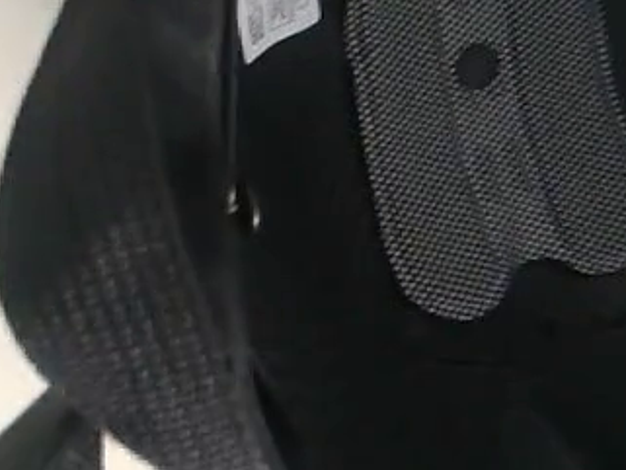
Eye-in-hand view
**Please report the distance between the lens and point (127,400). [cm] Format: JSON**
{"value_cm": 8.6}

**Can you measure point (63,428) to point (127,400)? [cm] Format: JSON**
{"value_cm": 1.9}

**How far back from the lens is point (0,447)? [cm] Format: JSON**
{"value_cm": 9.7}

